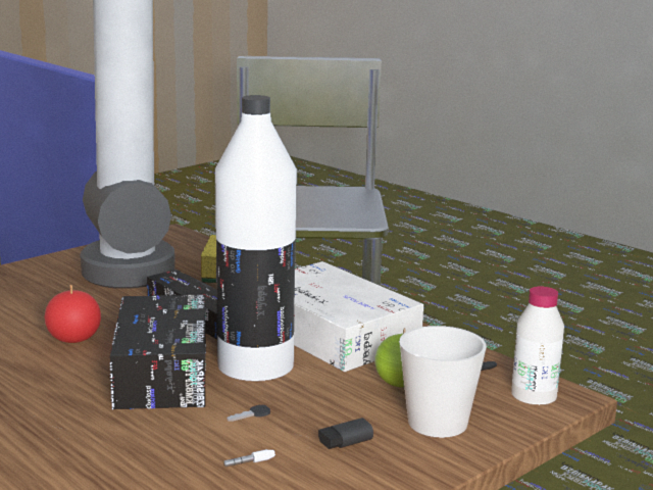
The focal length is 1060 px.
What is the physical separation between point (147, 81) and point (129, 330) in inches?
15.49

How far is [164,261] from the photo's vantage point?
4.791 feet

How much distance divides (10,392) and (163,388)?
0.573 feet

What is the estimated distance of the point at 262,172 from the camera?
111.4 centimetres

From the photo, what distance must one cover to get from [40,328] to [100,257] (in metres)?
0.173

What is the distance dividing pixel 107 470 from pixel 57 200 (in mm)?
1729

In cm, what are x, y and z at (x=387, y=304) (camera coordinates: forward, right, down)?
(126.7, 7.3, 7.1)

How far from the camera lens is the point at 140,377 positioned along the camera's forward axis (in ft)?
3.623

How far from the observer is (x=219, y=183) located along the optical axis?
3.720 feet

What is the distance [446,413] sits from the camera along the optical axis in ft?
3.484

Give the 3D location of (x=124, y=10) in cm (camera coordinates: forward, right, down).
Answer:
(134.9, -25.7, -29.8)

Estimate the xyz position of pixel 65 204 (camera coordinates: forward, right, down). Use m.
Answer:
(2.608, -0.642, -0.099)

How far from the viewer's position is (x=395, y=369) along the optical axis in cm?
115.0

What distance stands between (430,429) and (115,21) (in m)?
0.663

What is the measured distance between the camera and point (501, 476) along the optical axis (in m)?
1.035

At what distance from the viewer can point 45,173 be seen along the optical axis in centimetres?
265.1

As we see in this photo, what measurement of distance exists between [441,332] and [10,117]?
1.910m

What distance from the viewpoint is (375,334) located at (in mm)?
1230
